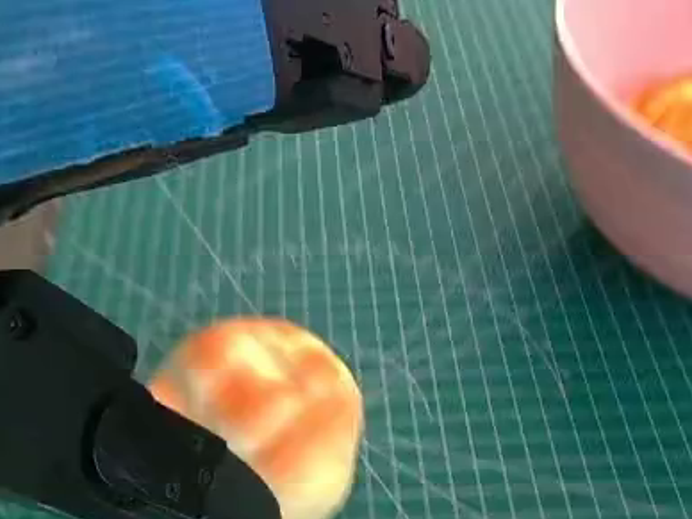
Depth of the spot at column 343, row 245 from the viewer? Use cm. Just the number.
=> 31.3
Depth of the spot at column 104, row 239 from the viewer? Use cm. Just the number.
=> 30.9
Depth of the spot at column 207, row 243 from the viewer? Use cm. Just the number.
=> 31.0
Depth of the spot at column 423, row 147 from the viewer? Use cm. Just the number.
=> 36.0
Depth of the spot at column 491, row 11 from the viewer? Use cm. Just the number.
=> 44.6
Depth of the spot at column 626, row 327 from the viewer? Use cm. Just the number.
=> 28.6
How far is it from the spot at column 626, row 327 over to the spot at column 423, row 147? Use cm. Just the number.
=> 13.3
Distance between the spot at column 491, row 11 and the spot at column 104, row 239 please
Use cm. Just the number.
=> 27.8
